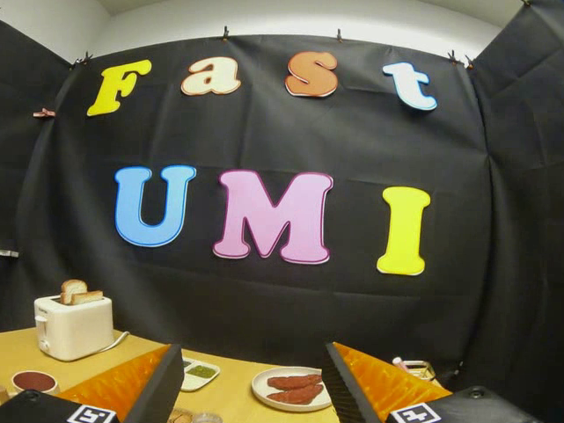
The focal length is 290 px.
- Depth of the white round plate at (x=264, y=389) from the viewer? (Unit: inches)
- 19.6 inches
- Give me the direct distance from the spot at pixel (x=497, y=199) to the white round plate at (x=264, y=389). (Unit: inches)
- 36.9 inches
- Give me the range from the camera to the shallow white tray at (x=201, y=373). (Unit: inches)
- 19.7 inches
